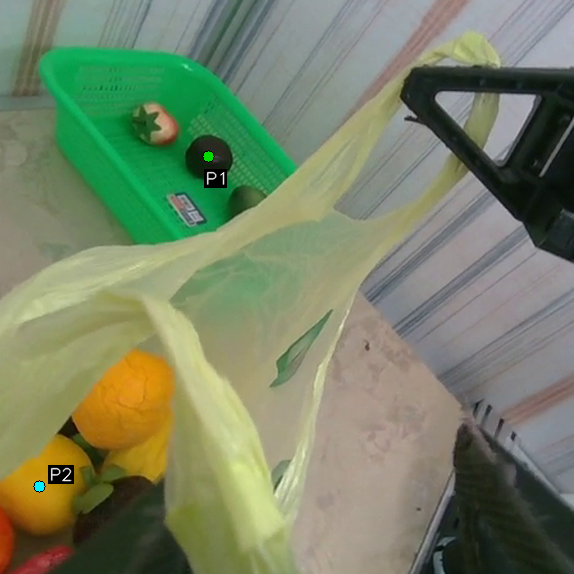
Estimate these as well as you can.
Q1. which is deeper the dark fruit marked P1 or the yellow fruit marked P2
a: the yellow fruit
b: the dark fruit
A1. b

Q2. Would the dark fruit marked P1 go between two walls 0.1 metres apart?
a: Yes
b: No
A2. a

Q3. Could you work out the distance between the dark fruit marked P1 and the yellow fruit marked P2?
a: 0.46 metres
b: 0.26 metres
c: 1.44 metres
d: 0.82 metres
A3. a

